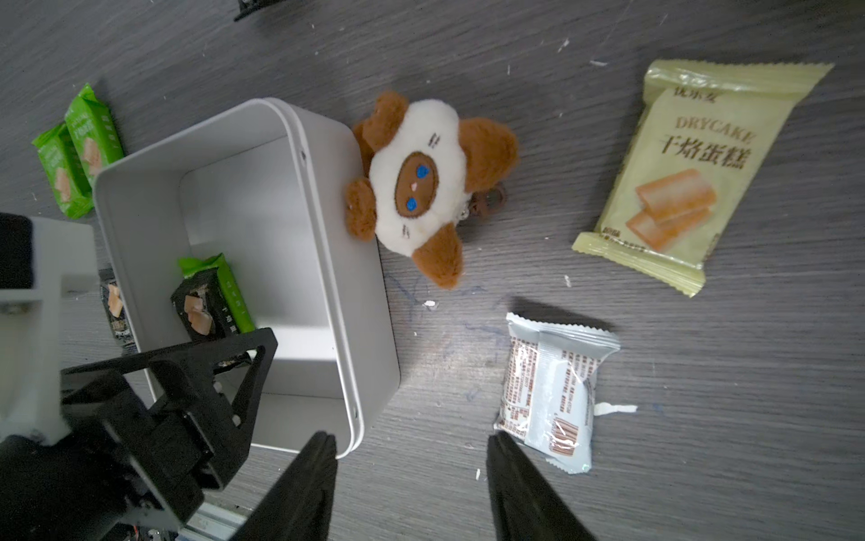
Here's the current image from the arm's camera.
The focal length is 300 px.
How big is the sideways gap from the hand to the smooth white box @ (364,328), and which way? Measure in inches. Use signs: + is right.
-1.3

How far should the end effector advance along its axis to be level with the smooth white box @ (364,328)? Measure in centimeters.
7.9

